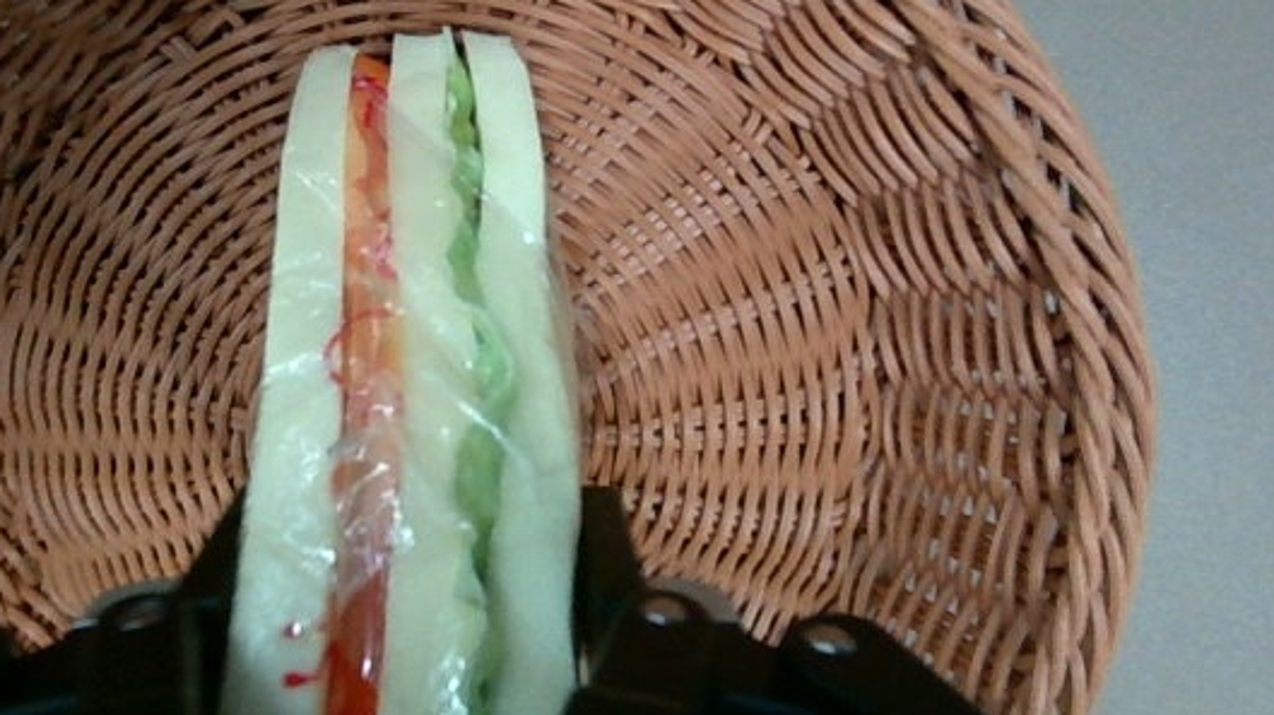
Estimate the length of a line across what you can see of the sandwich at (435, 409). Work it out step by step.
Actual size ≈ 5.2 cm
Endpoints: (259, 406), (574, 413)
Size in the image = √((574 - 259)² + (413 - 406)²) = 315 px
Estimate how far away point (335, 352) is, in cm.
15.5
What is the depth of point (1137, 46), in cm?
20.9
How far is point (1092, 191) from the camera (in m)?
0.164
